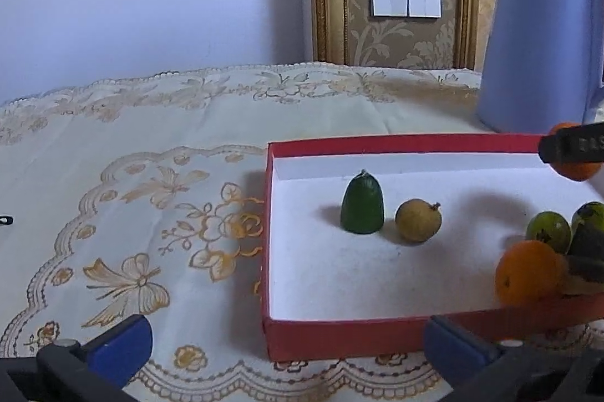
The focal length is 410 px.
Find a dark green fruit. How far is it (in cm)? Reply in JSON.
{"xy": [363, 199], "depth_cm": 27.2}
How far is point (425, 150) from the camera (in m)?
0.336
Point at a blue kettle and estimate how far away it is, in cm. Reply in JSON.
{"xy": [544, 56], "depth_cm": 34.3}
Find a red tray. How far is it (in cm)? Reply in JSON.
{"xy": [341, 293], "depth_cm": 23.9}
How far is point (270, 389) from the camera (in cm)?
19.1
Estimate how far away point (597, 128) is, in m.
0.162
